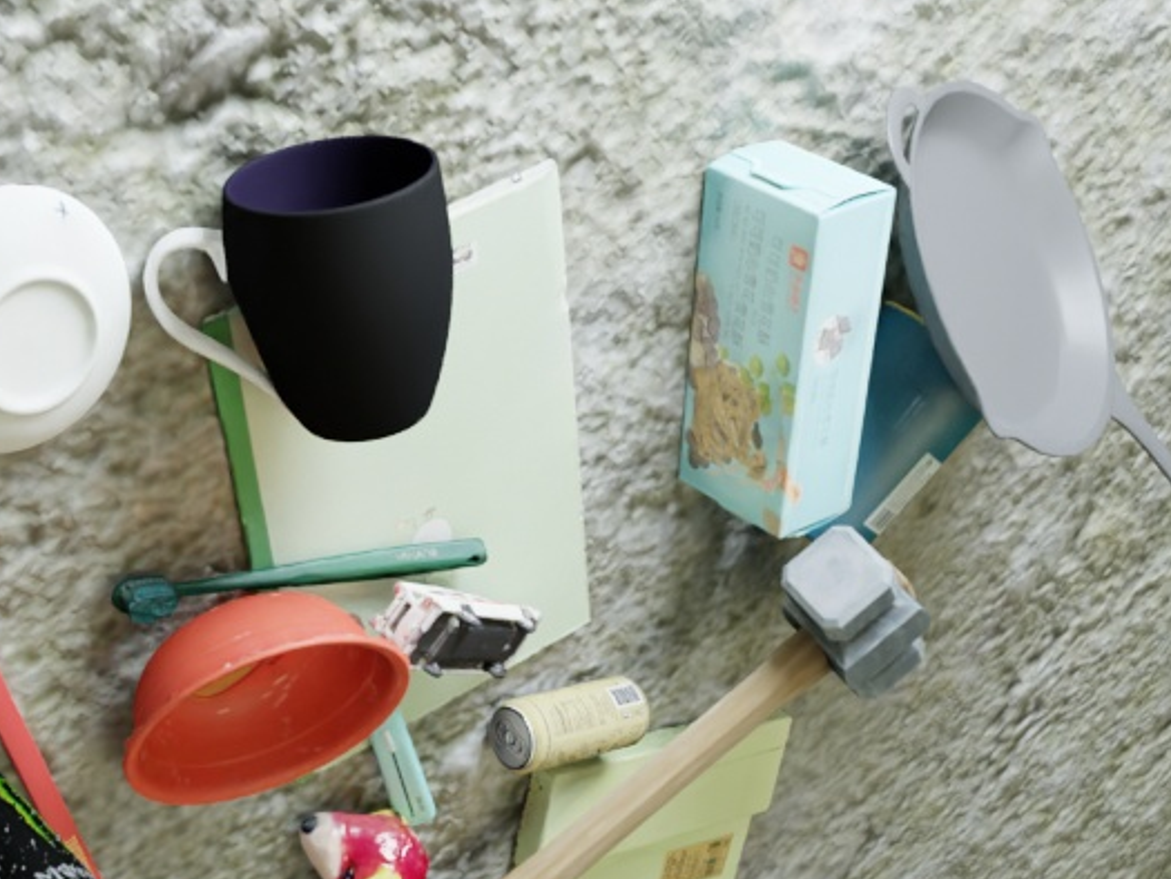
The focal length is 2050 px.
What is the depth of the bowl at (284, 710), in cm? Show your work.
Endpoints: (123, 775), (397, 647)
Real size ≈ 12.9 cm
Apparent size = √((397 − 123)² + (775 − 647)²) = 302 px
Depth = focal length × real size / apparent size = 2050 × 12.9 / 302 = 87.6 cm
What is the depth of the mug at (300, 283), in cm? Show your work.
Endpoints: (142, 287), (454, 287)
Real size ≈ 12.1 cm
Apparent size = 454 − 142 = 312 px
Depth = focal length × real size / apparent size = 2050 × 12.1 / 312 = 79.5 cm
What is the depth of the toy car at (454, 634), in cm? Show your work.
Endpoints: (373, 617), (520, 651)
Real size ≈ 7.0 cm
Apparent size = √((520 − 373)² + (651 − 617)²) = 151 px
Depth = focal length × real size / apparent size = 2050 × 7.0 / 151 = 95.0 cm
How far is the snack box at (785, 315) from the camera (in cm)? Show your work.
Endpoints: (808, 149), (755, 527)
Real size ≈ 18.1 cm
Apparent size = √((808 − 755)² + (527 − 149)²) = 382 px
Depth = focal length × real size / apparent size = 2050 × 18.1 / 382 = 97.1 cm
